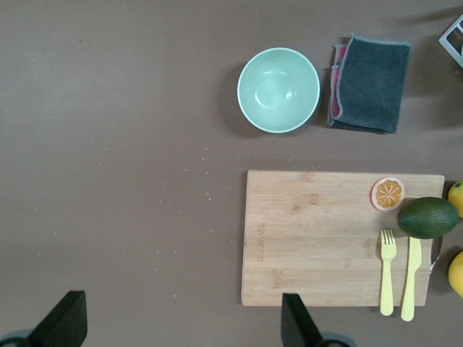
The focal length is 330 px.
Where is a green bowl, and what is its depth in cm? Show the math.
Position in the image: (278, 83)
Endpoints: (278, 47), (278, 132)
Size in pixels = 132 − 47 = 85 px
True size ≈ 12.2 cm
Distance from the camera = focal length × true size / size in pixels = 330 × 12.2 / 85 = 47.4 cm
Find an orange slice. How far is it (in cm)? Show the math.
Position in the image: (389, 189)
Endpoints: (370, 194), (405, 194)
Size in pixels = 405 − 370 = 35 px
True size ≈ 5.9 cm
Distance from the camera = focal length × true size / size in pixels = 330 × 5.9 / 35 = 55.6 cm
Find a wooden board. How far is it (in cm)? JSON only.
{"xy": [314, 225], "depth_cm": 55.7}
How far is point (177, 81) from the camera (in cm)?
52.4
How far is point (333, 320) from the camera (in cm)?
60.2
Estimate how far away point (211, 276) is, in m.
0.583
